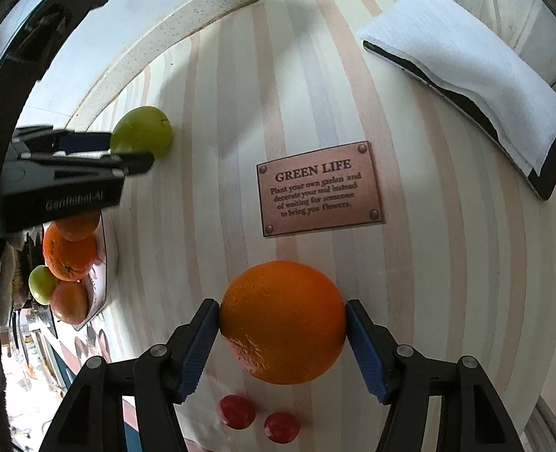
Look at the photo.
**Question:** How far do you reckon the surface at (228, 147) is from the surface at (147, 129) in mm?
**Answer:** 72

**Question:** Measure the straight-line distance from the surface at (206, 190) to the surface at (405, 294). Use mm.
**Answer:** 150

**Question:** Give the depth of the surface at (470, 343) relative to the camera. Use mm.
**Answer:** 93

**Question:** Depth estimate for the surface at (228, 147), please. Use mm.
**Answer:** 165

